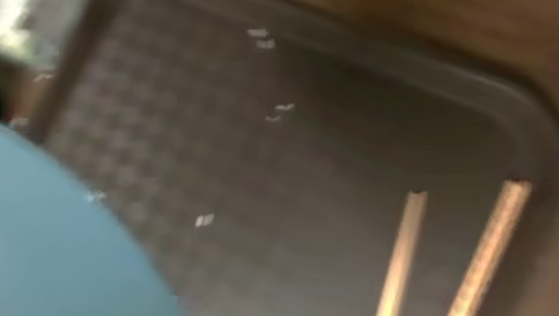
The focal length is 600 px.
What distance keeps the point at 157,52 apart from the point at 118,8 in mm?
45

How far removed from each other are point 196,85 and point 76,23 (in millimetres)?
95

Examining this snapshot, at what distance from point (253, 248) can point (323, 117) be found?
8.6 cm

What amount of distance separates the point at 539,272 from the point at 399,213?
7.2 cm

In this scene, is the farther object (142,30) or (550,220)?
(142,30)

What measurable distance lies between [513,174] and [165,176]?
0.633ft

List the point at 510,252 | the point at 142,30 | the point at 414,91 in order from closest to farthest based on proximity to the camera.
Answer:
the point at 510,252 < the point at 414,91 < the point at 142,30

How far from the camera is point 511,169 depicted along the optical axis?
33.8cm

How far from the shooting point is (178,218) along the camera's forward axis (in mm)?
360

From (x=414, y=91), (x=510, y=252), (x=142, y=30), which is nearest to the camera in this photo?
(x=510, y=252)

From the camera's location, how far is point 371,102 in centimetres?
35.6

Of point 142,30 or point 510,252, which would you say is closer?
point 510,252

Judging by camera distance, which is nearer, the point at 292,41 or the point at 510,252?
the point at 510,252

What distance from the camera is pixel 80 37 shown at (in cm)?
38.9

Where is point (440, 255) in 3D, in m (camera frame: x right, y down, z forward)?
(0.082, 0.051, 0.334)

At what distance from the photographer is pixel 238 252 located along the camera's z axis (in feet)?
1.15

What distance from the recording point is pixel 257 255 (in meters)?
0.35

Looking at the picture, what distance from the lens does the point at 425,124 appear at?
1.146 ft

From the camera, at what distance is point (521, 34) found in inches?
13.95

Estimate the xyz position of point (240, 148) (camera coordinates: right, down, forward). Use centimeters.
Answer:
(-2.5, -0.6, 36.3)

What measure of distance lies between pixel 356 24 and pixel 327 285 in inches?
6.03

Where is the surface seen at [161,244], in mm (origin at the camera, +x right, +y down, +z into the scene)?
(-72, 53, 359)

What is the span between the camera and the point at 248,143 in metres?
0.36
